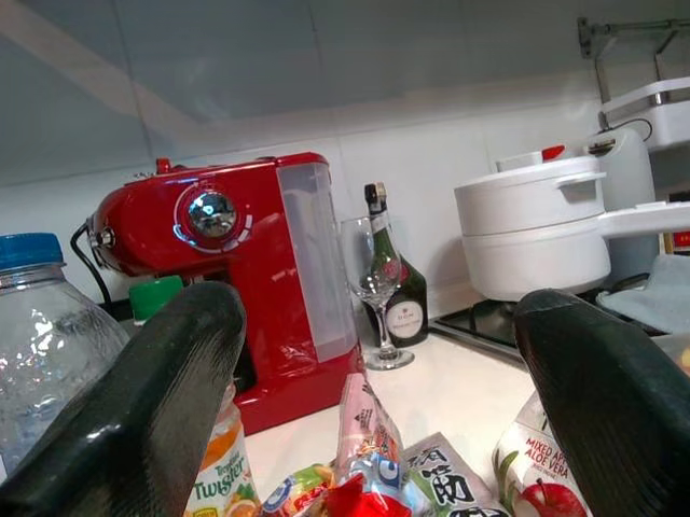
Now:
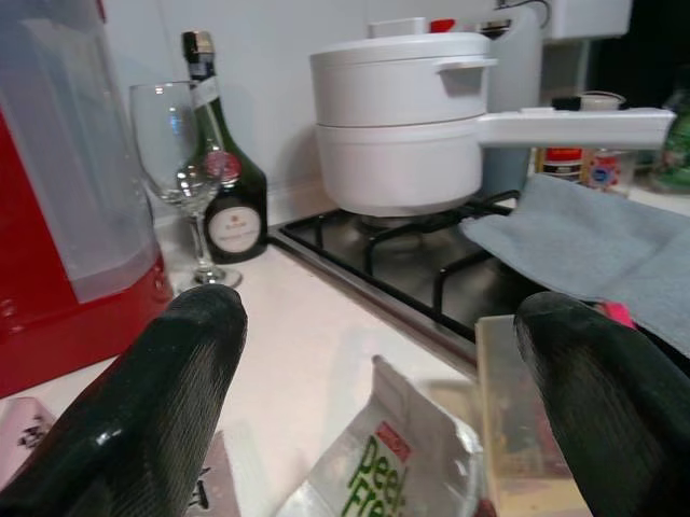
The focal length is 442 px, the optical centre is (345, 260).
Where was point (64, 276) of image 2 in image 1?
[312, 343]
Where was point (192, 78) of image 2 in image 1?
[371, 213]
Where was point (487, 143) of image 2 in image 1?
[610, 235]
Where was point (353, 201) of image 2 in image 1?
[498, 291]
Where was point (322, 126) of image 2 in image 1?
[468, 237]
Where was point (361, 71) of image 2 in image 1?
[497, 193]
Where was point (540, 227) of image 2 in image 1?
[671, 295]
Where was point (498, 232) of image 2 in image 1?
[632, 301]
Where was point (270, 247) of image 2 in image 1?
[430, 335]
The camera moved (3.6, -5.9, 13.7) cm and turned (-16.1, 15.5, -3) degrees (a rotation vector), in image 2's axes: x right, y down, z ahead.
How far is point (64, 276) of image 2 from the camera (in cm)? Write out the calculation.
Same point in image 1: (312, 343)
Lens distortion: small
Without the rotation = (312, 343) rotated by (16.1, -15.5, 3) degrees = (185, 213)
Disparity in x = 185 − 64 = 121 px
Pixels from centre = 185 − 345 = -160 px
Depth = (focal length × move right − pixels from centre × move ahead) / disparity = (442 × 3.6 − (-160) × 13.7) / 121 = (1591.2 − (-2192)) / 121 = 3783.2 / 121 = 31.3 cm
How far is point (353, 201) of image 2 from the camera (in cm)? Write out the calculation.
Same point in image 1: (498, 291)
Lens distortion: small
Without the rotation = (498, 291) rotated by (16.1, -15.5, 3) degrees = (375, 171)
Disparity in y = 171 − 201 = -30 px
Pixels from centre = 171 − 260 = -89 px
Depth = (focal length × move down − pixels from centre × move ahead) / disparity = (442 × (-5.9) − (-89) × 13.7) / (-30) = (-2607.8 − (-1219.3)) / (-30) = -1388.5 / (-30) = 46.3 cm
